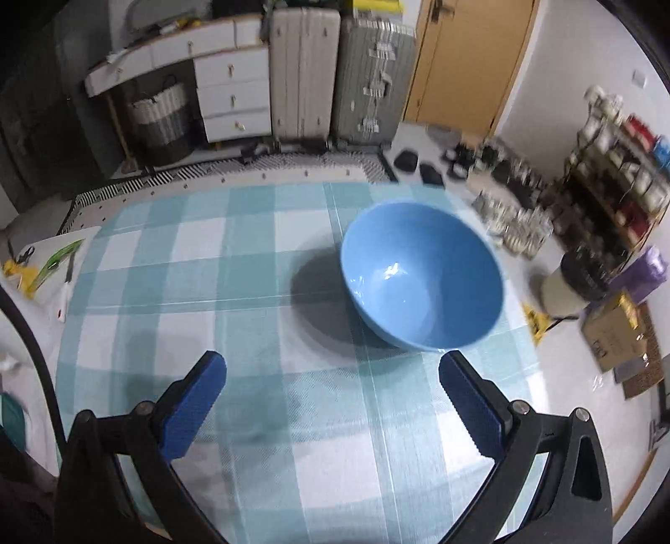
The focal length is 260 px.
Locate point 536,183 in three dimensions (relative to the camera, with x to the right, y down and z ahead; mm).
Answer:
(1368, -631, 1228)

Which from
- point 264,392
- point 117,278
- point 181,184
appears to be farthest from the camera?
point 181,184

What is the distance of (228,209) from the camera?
35.0 cm

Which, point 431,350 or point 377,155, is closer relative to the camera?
point 431,350

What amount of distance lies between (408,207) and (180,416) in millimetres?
265

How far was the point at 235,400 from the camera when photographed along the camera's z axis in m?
0.218

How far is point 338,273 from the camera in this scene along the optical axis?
307mm

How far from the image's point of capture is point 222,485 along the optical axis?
0.168m

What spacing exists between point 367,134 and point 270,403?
1.320m

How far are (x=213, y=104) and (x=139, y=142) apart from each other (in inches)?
23.04

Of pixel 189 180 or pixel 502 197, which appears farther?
pixel 502 197

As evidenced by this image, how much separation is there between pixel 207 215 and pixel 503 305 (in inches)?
15.36

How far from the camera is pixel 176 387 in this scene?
7.4 centimetres

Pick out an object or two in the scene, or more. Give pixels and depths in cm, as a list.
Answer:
- light blue bowl [423, 276]: 30.2 cm
- checked tablecloth [251, 326]: 26.1 cm

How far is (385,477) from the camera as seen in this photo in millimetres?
188

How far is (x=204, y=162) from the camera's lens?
3.712 feet

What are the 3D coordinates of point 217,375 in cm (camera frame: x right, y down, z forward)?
(-4.9, 4.2, 9.7)

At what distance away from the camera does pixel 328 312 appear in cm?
27.8
